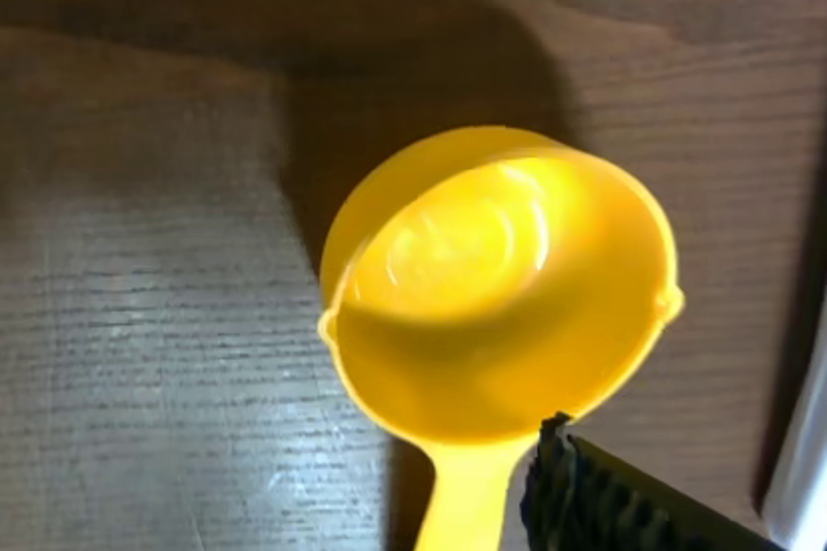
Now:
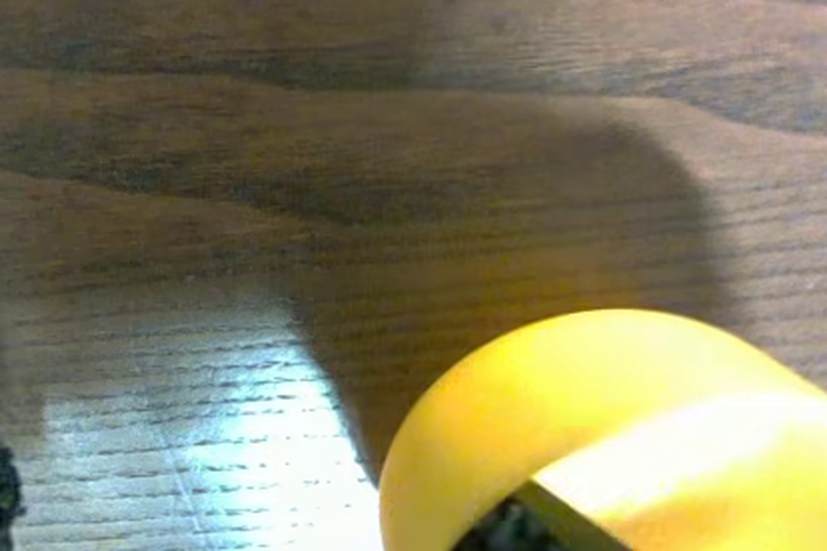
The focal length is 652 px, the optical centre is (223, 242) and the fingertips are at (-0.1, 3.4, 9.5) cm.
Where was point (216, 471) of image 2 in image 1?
[203, 272]
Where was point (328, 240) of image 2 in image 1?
[288, 89]
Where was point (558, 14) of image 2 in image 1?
out of view
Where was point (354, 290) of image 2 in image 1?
[306, 128]
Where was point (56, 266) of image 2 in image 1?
[91, 106]
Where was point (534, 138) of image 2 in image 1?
[435, 18]
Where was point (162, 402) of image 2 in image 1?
[165, 216]
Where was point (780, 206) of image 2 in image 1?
[611, 75]
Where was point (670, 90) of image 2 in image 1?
out of view
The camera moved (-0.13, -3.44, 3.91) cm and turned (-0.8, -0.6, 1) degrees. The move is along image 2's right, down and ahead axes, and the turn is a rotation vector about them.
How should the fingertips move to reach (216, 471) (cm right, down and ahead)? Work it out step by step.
Same point in image 1: (203, 272)
Lens distortion: small
With the camera's turn undone = (203, 272) rotated by (0.8, 0.6, -1) degrees = (210, 263)
Parallax in y = 263 - 471 = -208 px
Pixels from centre = 263 - 242 = 21 px
Depth = (focal length · move down - pixels from centre · move ahead) / parallax = (652 · (-3.44) - 21 · 3.91) / (-208) = (-2242.88 - 82.11) / (-208) = -2324.99 / (-208) = 11.2 cm
Right of the camera = (x - centre x) · depth / focal length = (216 - 223) · 11.2 / 652 = -0.1 cm
Down from the camera = (y - centre y) · depth / focal length = (471 - 242) · 11.2 / 652 = 3.9 cm
From the fingertips = (right, down, depth) - fingertips = (-0.1, 3.9, 11.2) - (-0.1, 3.4, 9.5) = (0.0, 0.5, 1.7) cm
Between the fingers? maybe
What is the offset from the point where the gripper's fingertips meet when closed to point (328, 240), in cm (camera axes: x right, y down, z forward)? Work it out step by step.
Same point in image 1: (288, 89)
Lens distortion: small
With the camera's turn undone = (288, 89) rotated by (0.8, 0.6, -1) degrees = (292, 78)
Parallax in y = 78 - 240 = -162 px
Pixels from centre = 78 - 242 = -164 px
Depth = (focal length · move down - pixels from centre · move ahead) / parallax = (652 · (-3.44) - (-164) · 3.91) / (-162) = (-2242.88 - (-641.24)) / (-162) = -1601.64 / (-162) = 9.9 cm
Right of the camera = (x - centre x) · depth / focal length = (328 - 223) · 9.9 / 652 = 1.6 cm
Down from the camera = (y - centre y) · depth / focal length = (240 - 242) · 9.9 / 652 = 0.0 cm
From the fingertips = (right, down, depth) - fingertips = (1.6, 0.0, 9.9) - (-0.1, 3.4, 9.5) = (1.7, -3.4, 0.4) cm
Between the fingers? no
